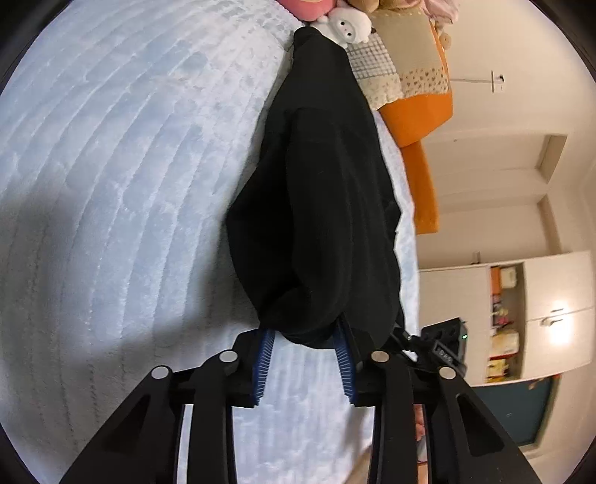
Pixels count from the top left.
Find the distance between the surface at column 439, row 260 and the camera. Round it.

Roughly 204 centimeters

I need the actual distance from the surface at column 326, row 309 to the surface at column 451, row 301, not the on-screen one. Round it.

Roughly 187 centimeters

Hey, which is nearer the camera, the surface at column 300, row 386 or the surface at column 241, row 340?

The surface at column 241, row 340

Of the surface at column 326, row 309 and the surface at column 246, row 118, which one is farther from the camera?

The surface at column 246, row 118

If I'm looking through this camera, how far away is the surface at column 451, row 301? Round it.

Roughly 151 centimeters

